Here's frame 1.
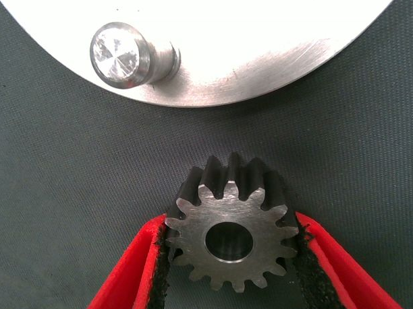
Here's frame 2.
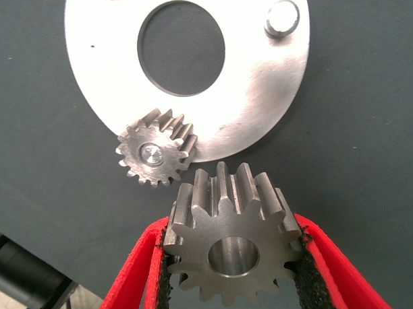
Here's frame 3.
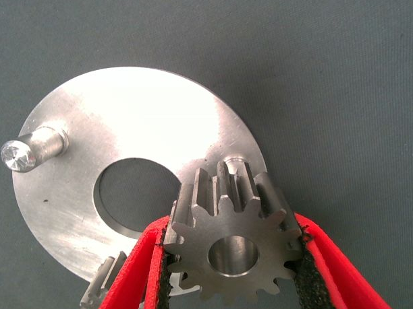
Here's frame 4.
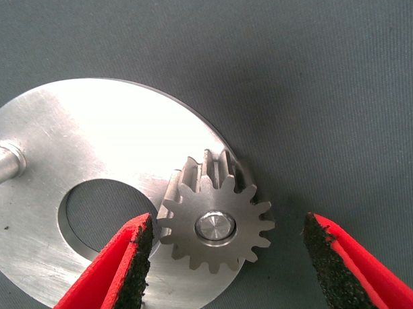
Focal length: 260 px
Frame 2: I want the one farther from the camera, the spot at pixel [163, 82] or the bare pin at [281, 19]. the spot at pixel [163, 82]
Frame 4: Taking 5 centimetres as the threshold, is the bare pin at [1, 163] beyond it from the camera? yep
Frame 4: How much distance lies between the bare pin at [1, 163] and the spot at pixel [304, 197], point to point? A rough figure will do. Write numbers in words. thirteen centimetres
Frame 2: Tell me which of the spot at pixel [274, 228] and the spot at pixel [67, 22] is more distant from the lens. the spot at pixel [67, 22]
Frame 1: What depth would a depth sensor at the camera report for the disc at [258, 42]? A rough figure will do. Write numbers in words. eight centimetres
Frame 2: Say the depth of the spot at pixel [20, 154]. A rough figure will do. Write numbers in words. nineteen centimetres
